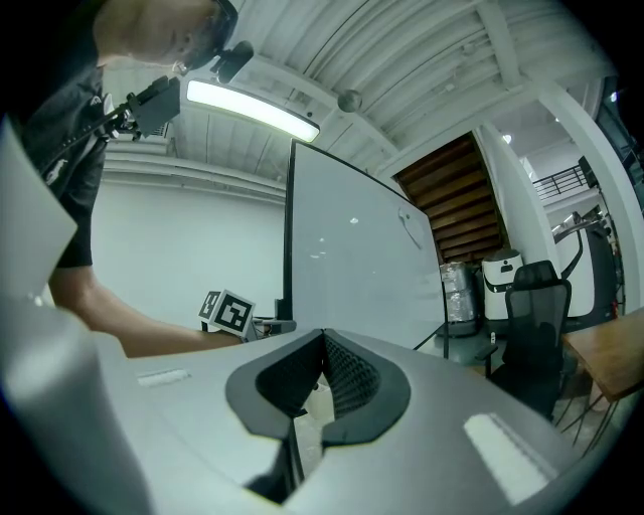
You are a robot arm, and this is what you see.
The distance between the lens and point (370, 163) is 1.80 m.
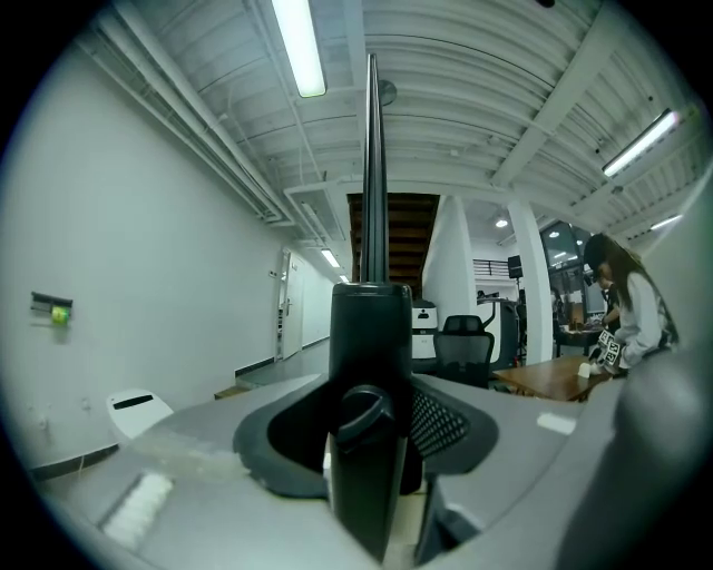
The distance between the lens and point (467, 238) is 1.64 m.
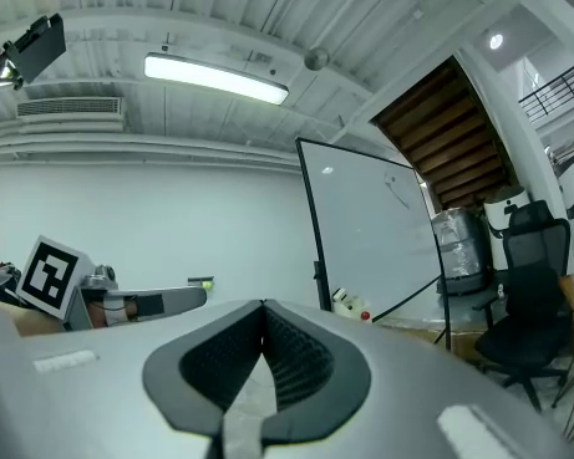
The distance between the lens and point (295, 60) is 1.15 m.
